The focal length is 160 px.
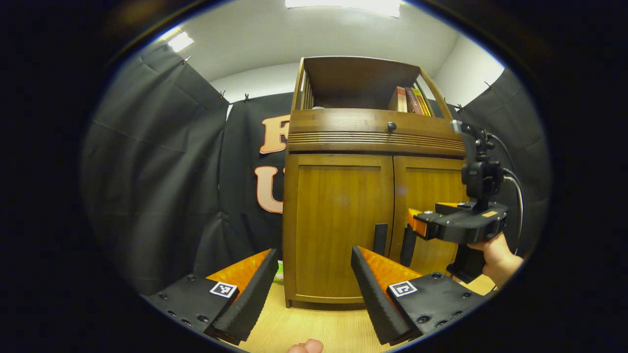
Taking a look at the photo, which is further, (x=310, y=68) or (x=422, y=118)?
(x=310, y=68)

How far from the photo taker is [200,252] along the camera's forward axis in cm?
64.7

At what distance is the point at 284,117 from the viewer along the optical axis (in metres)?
1.007

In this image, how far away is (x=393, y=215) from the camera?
374mm

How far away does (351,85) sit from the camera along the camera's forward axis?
74.8 centimetres

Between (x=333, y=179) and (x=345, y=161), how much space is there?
0.062 meters

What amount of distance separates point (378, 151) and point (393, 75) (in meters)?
0.644

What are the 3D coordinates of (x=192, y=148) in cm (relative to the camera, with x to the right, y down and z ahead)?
(-72.2, -21.0, 71.9)

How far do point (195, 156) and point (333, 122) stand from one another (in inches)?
32.66

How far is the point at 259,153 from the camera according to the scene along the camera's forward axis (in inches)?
39.58

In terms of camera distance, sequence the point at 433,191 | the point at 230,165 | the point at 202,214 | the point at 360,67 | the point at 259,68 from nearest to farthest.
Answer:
1. the point at 433,191
2. the point at 360,67
3. the point at 202,214
4. the point at 230,165
5. the point at 259,68

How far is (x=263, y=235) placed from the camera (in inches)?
38.00

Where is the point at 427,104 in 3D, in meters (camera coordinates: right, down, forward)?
(0.550, -0.408, 0.523)

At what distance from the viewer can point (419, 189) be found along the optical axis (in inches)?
14.61

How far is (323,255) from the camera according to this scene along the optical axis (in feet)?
1.258

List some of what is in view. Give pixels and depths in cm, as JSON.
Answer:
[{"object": "wooden shoe cabinet", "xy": [372, 142], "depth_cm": 40.6}, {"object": "round knob", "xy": [391, 126], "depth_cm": 38.6}]

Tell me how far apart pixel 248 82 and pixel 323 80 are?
1.092 meters
